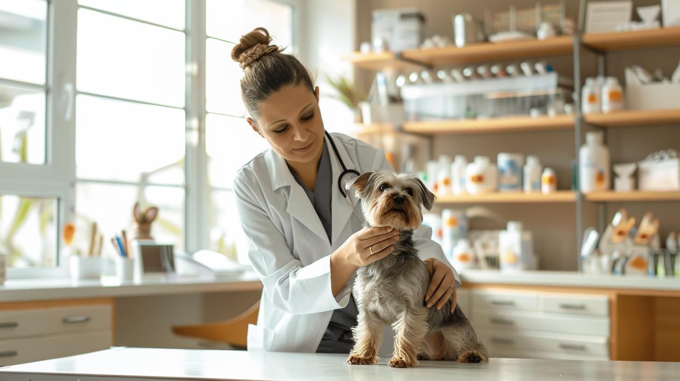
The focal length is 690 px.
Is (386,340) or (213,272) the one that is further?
(213,272)

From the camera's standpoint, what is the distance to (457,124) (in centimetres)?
402

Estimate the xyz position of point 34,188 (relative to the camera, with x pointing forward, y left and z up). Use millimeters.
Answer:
(3193, 1414, 10)

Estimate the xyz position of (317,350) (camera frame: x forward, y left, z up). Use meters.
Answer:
(1.80, 0.06, -0.42)

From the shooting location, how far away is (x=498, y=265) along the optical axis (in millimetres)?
3963

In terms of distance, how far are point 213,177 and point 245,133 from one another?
0.41 m

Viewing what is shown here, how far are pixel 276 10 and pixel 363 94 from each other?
883mm

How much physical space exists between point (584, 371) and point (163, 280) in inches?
85.0

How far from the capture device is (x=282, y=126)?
67.0 inches

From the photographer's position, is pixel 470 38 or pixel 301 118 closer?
pixel 301 118

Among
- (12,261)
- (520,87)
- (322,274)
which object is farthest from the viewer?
(520,87)

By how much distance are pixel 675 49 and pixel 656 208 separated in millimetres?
872

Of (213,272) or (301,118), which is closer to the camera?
(301,118)

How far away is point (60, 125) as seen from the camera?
131 inches

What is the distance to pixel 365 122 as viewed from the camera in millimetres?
4238

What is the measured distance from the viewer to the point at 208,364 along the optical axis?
4.71 ft

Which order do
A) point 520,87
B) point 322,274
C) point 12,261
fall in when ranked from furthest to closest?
point 520,87, point 12,261, point 322,274

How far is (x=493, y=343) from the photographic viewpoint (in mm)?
3508

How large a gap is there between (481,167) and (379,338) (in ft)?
8.67

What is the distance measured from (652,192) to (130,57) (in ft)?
9.30

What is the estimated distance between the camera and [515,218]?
4188 mm

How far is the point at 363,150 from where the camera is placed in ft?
6.38

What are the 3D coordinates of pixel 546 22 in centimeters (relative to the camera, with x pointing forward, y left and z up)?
(393, -118, 96)
